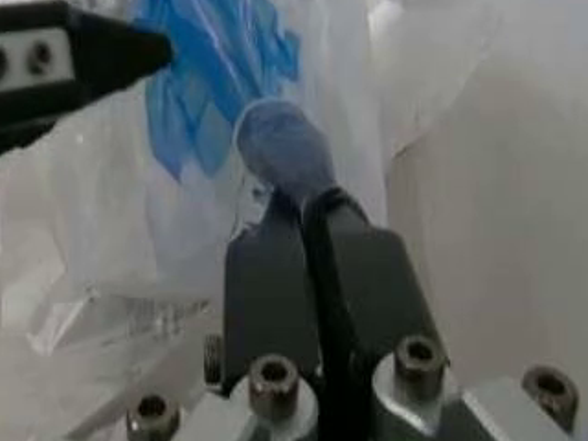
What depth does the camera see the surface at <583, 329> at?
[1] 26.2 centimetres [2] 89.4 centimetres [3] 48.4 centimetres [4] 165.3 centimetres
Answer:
[3] 48.4 centimetres
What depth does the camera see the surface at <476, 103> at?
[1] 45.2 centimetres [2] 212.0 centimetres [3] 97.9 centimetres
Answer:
[1] 45.2 centimetres
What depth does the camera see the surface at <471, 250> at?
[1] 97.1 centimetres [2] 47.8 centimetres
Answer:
[2] 47.8 centimetres
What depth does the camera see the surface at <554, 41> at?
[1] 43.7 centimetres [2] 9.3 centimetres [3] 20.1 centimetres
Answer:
[1] 43.7 centimetres
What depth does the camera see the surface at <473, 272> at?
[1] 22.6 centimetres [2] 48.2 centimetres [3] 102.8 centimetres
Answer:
[2] 48.2 centimetres
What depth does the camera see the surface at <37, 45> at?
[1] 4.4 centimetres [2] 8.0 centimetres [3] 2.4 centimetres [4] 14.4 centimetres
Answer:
[4] 14.4 centimetres
